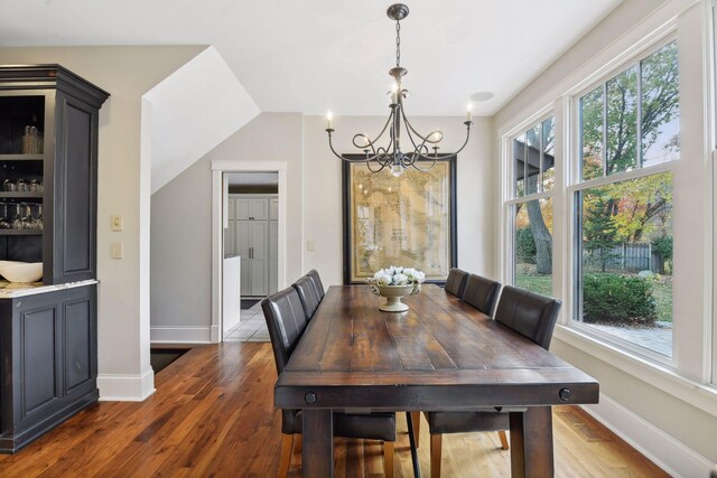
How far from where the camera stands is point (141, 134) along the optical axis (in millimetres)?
2457

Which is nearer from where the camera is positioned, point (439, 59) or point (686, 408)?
point (686, 408)

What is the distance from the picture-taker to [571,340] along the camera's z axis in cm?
247

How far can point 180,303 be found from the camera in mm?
3680

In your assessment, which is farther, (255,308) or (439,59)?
(255,308)

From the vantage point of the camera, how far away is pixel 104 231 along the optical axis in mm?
2447

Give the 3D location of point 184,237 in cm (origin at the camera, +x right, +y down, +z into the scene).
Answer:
(-192, -1, 366)

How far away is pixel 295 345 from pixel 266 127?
9.37 ft

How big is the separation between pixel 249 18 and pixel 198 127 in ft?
4.70

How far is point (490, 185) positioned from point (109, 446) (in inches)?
157

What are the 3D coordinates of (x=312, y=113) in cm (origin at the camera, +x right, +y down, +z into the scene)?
(-52, -141, 374)

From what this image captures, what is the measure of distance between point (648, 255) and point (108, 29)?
12.3 feet

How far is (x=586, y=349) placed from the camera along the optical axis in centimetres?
230

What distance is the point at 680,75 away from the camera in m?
1.66

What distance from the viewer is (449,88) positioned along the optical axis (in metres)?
3.14

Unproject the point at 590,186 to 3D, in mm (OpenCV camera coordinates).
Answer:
(1640, -371, 2348)

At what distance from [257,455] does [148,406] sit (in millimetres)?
1073

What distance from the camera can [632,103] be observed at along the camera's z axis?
2043 mm

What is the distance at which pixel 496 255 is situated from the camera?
12.3 feet

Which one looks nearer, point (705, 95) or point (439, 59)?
point (705, 95)

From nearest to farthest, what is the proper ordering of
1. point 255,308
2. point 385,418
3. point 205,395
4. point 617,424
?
1. point 385,418
2. point 617,424
3. point 205,395
4. point 255,308

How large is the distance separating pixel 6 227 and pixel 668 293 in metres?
4.09

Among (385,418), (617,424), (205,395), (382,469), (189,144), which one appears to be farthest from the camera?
(189,144)
